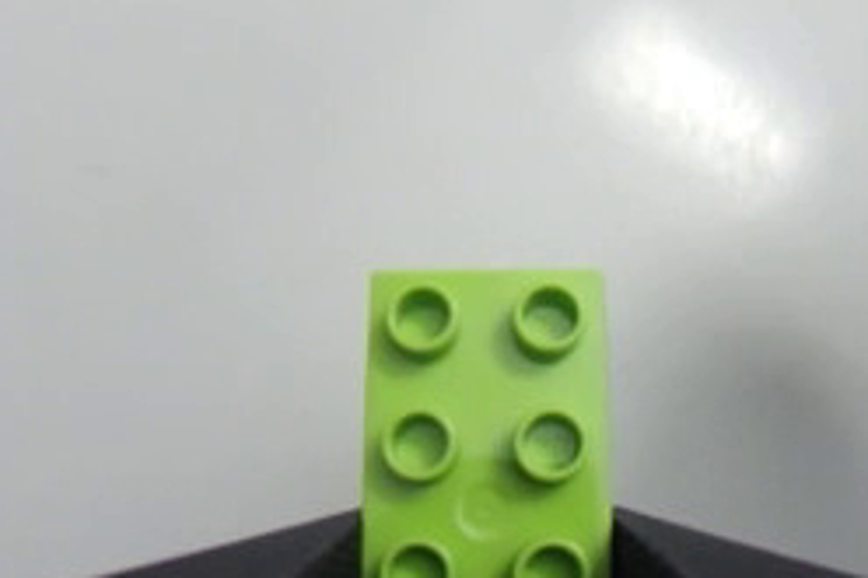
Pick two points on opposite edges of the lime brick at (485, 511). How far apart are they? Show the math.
Real span ≈ 3.1 cm
Edge pixels: (362, 511), (610, 511)
Span in pixels = 610 − 362 = 248 px
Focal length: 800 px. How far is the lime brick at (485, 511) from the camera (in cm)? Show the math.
Depth = focal length × real span / span in pixels = 800 × 3.1 / 248 = 10.0 cm
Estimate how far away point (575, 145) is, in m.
0.233
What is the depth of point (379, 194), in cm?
22.5
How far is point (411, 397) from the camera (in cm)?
9.9
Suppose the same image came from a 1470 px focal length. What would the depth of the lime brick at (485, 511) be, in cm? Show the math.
Depth = focal length × real span / span in pixels = 1470 × 3.1 / 248 = 18.4 cm
